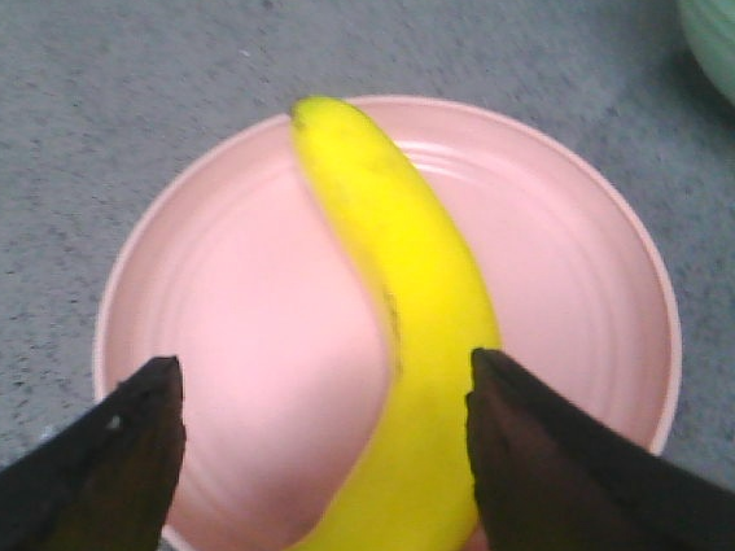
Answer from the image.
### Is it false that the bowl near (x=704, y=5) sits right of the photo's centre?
no

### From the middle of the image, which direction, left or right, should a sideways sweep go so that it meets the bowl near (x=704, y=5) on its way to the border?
right

